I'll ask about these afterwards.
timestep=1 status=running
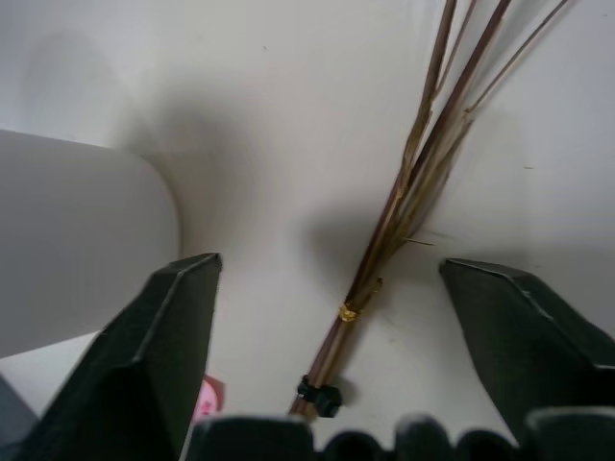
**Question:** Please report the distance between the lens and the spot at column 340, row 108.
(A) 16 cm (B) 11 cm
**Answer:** B

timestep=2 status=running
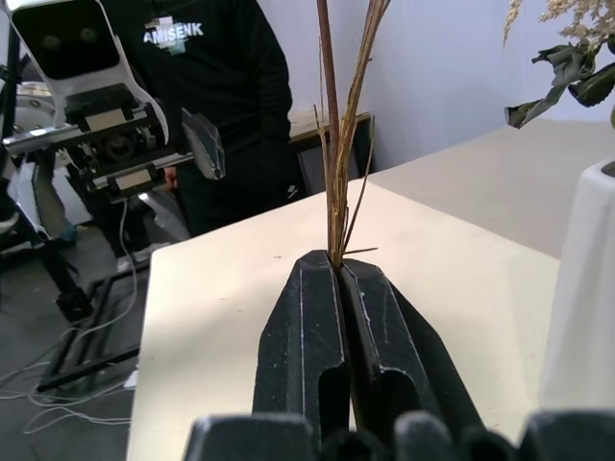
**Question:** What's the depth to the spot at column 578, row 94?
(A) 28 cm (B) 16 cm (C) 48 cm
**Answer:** B

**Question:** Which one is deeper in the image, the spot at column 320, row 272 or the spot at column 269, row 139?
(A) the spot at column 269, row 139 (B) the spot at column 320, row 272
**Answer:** A

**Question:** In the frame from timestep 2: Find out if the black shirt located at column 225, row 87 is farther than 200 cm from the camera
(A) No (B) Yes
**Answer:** A

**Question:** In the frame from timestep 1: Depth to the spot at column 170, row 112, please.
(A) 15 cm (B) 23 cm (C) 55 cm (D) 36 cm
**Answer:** A

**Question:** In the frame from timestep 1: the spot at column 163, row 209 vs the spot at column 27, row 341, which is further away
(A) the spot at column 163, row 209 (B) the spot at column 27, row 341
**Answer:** A

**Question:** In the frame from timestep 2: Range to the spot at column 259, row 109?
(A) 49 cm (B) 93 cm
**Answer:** B

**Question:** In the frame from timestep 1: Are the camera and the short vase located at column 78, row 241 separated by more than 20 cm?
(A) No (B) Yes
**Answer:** A

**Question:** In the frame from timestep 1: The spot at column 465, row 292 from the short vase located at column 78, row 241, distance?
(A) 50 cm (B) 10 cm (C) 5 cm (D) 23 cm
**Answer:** B

